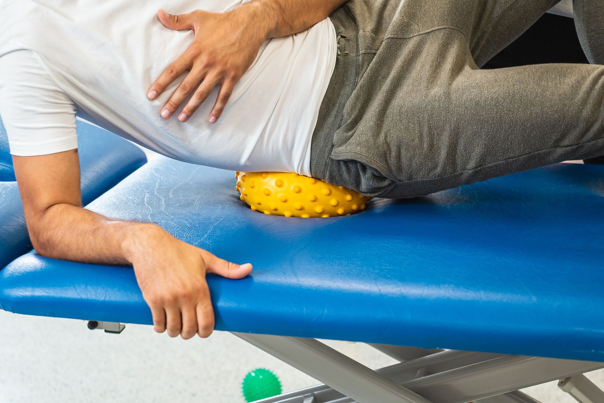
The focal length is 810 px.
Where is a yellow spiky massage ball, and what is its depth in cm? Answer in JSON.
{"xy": [296, 195], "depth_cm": 108.8}
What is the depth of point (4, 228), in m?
1.042
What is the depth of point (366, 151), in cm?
102.1
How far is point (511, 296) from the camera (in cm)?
86.5
